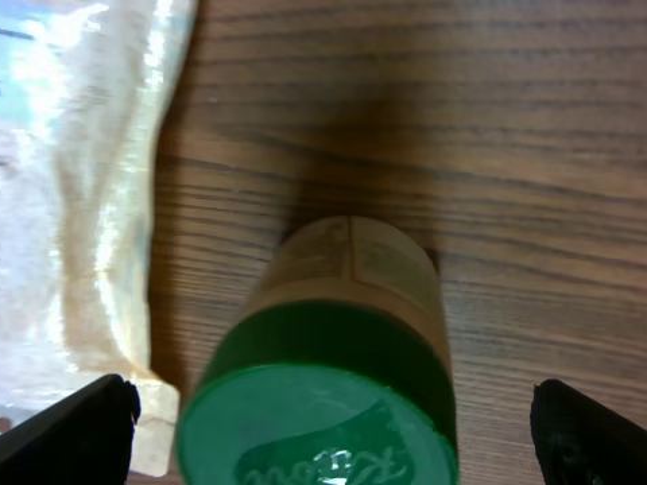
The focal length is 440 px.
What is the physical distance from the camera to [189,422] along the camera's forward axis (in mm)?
95

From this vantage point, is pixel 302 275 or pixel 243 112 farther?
pixel 243 112

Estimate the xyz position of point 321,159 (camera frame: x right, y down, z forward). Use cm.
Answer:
(-0.1, -2.9, 15.5)

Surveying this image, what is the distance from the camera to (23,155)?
0.449 ft

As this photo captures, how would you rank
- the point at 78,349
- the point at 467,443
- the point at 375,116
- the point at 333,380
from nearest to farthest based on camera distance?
1. the point at 333,380
2. the point at 375,116
3. the point at 78,349
4. the point at 467,443

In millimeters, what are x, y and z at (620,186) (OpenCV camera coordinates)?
(99, -19, 141)

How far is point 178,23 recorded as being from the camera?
0.131 meters

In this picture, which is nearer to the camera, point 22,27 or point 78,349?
point 22,27

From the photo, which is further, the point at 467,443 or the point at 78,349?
the point at 467,443

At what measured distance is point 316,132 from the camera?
151 millimetres

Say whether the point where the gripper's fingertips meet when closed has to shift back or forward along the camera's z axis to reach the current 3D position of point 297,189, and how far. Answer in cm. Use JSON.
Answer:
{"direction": "forward", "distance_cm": 6.6}

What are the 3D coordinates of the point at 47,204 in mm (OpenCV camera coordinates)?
(-89, -12, 144)

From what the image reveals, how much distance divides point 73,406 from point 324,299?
0.053m

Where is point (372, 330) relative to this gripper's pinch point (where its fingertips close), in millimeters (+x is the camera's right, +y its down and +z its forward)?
(7, -15, 1)

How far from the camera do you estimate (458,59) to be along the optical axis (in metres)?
0.134

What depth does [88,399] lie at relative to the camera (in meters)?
0.080

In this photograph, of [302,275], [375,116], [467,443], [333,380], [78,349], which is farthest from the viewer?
[467,443]

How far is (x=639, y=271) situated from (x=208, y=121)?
163 millimetres

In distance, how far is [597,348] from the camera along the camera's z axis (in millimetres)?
167

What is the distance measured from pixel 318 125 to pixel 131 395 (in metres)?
0.099

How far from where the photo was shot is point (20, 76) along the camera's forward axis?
0.127 meters

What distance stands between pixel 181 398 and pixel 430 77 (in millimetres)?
183

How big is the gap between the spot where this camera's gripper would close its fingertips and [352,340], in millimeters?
15

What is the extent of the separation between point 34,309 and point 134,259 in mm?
44

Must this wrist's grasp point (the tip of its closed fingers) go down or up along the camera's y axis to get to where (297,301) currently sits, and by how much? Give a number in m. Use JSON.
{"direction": "up", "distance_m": 0.021}

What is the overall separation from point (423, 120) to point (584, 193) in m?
0.060

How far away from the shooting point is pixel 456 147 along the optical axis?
14.5cm
